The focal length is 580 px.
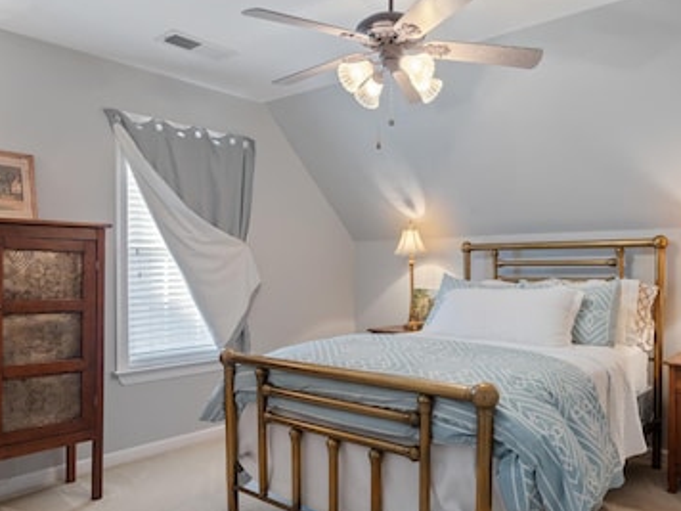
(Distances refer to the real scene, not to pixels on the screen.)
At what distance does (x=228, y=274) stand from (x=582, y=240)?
8.35 feet

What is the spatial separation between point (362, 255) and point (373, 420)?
324 centimetres

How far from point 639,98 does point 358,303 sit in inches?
122

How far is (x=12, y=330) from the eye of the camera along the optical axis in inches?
117

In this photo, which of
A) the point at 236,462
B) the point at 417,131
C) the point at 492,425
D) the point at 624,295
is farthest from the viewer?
the point at 417,131

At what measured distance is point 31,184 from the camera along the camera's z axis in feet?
11.4

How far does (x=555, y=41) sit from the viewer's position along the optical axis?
117 inches

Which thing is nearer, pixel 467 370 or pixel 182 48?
pixel 467 370

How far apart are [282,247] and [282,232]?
0.13 metres

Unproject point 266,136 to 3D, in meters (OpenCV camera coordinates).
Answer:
(-0.56, -0.94, 4.67)

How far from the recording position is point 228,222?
4307mm

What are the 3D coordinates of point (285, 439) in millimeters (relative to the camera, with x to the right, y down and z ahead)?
(-233, 826, 2625)

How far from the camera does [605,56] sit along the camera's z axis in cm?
289

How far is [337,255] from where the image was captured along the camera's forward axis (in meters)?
5.29

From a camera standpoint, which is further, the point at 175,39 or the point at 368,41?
the point at 175,39

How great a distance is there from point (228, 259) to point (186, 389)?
955mm

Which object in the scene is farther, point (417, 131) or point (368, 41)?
point (417, 131)

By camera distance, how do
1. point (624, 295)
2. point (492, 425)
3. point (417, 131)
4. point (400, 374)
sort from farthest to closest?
point (417, 131) → point (624, 295) → point (400, 374) → point (492, 425)

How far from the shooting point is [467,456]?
1944 millimetres

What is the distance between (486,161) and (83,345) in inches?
106

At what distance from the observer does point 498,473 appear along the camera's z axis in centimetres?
182

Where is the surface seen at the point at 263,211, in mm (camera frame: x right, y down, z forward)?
(-588, -344, 4645)

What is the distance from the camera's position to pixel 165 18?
315 centimetres
